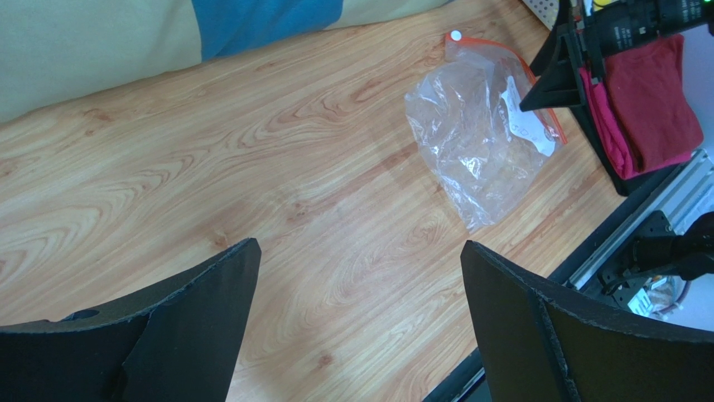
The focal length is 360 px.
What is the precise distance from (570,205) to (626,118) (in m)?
0.170

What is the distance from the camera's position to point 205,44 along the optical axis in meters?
0.351

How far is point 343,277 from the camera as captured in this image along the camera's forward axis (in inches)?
16.80

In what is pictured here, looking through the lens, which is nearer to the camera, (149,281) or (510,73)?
(149,281)

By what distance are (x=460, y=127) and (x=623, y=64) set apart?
321mm

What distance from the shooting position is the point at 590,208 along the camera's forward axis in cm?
58.5

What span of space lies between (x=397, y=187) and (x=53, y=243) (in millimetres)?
366

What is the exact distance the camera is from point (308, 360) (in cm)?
39.8

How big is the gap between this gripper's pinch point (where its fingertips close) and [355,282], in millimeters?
291

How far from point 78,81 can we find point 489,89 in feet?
1.580

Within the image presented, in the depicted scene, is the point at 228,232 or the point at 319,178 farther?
the point at 319,178

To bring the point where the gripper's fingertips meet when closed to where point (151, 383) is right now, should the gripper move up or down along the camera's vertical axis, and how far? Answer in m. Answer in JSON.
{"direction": "down", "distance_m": 0.018}

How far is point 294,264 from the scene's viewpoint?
409mm

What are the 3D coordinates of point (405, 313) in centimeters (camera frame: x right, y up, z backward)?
(5.4, -13.4, -44.7)

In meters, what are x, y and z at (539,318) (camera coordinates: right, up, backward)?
(0.042, -0.027, -0.086)

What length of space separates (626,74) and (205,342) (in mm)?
727

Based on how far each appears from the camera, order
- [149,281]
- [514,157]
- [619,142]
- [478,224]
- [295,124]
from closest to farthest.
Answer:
[149,281], [295,124], [478,224], [514,157], [619,142]

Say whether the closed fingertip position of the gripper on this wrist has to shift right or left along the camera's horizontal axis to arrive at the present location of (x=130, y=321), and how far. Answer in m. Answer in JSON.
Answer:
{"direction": "left", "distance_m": 0.044}

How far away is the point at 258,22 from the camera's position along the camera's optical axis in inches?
14.10

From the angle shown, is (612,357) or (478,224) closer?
(612,357)

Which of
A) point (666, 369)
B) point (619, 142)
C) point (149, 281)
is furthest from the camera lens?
point (619, 142)

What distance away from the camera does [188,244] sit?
37.5 centimetres

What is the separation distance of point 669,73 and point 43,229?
0.944 meters

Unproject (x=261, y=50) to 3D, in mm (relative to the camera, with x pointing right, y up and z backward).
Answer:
(-121, 185, -434)

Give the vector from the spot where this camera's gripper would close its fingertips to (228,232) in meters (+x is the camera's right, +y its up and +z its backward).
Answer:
(-0.144, -0.011, -0.241)

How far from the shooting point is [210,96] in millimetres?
406

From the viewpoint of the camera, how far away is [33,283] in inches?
12.84
